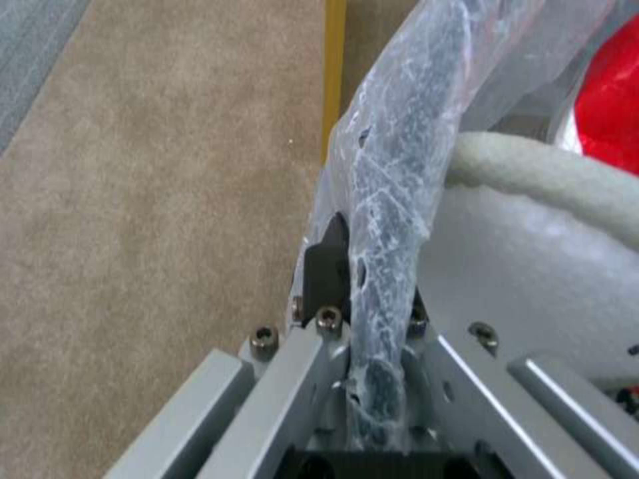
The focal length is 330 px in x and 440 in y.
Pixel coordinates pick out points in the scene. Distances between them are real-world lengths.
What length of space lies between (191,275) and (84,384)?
15.3 cm

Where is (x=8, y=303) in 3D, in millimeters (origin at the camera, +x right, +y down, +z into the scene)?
(-408, 62, 418)

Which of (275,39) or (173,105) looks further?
(275,39)

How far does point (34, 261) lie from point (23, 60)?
376mm

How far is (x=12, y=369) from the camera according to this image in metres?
0.385

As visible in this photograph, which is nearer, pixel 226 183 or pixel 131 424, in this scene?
pixel 131 424

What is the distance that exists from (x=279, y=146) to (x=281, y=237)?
0.134 metres

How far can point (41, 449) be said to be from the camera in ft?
1.159

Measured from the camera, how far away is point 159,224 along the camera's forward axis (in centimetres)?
47.4

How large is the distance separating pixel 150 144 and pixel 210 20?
27.5 centimetres

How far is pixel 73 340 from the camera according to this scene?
40.1 cm

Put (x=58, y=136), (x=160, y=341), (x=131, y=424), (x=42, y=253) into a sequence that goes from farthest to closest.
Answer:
(x=58, y=136) → (x=42, y=253) → (x=160, y=341) → (x=131, y=424)

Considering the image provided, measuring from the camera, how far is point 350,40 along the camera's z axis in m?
0.659

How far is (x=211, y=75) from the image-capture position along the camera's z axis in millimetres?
611

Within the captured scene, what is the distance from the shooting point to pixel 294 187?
508mm

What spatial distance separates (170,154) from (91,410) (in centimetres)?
30.0

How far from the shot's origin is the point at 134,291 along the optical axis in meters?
0.431

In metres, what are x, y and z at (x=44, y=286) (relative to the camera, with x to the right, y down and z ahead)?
(-0.370, 0.046, 0.428)

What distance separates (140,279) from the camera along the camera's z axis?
1.439 ft

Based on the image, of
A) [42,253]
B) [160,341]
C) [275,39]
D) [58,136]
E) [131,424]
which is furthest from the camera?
[275,39]

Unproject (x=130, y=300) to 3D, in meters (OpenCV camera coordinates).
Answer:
(-0.252, 0.060, 0.426)

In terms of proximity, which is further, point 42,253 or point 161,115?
point 161,115

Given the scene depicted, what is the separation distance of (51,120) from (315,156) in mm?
465
